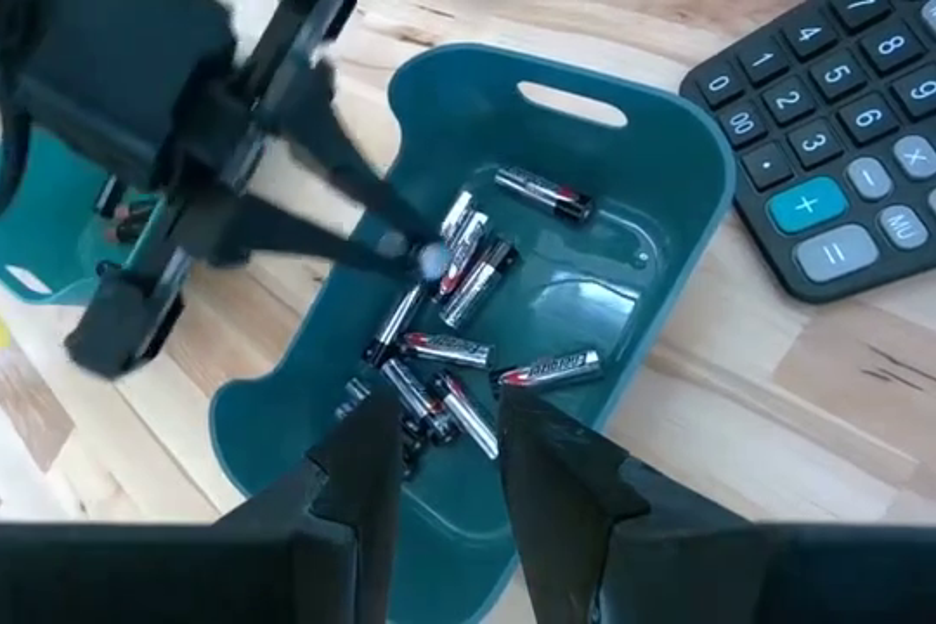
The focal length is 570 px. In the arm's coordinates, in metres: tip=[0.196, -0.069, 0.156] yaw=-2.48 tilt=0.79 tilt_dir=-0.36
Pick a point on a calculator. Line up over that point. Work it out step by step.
Calculator: pixel (827, 130)
Going straight down, the gripper lands at: (591, 458)
Offset right in the image ≈ 0.102 m
Offset up in the image ≈ 0.118 m
Image right, in the arm's axes = (cos(yaw), sin(yaw)) = (cos(-2.48), sin(-2.48)) = (-0.789, -0.614)
Image up, in the arm's axes = (-sin(yaw), cos(yaw)) = (0.614, -0.789)
Move = offset right × image right + offset up × image up = 0.102 × (-0.789, -0.614) + 0.118 × (0.614, -0.789) = (-0.008, -0.156) m
Goal = tip + move = (0.196, -0.069) + (-0.008, -0.156) = (0.188, -0.225) m
Distance to move = √((-0.008)² + (-0.156)²) = 0.156 m
Lined up before moving (within 0.02 m)? 0.156 ≥ 0.02, so no
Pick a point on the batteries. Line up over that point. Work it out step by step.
Batteries: pixel (446, 354)
Going straight down, the gripper lands at: (591, 458)
Offset right in the image ≈ -0.060 m
Offset up in the image ≈ 0.050 m
Image right, in the arm's axes = (cos(yaw), sin(yaw)) = (cos(-2.48), sin(-2.48)) = (-0.789, -0.614)
Image up, in the arm's axes = (-sin(yaw), cos(yaw)) = (0.614, -0.789)
Move = offset right × image right + offset up × image up = -0.060 × (-0.789, -0.614) + 0.050 × (0.614, -0.789) = (0.078, -0.003) m
Goal = tip + move = (0.196, -0.069) + (0.078, -0.003) = (0.274, -0.072) m
Distance to move = √(0.078² + (-0.003)²) = 0.078 m
Lined up before moving (within 0.02 m)? 0.078 ≥ 0.02, so no
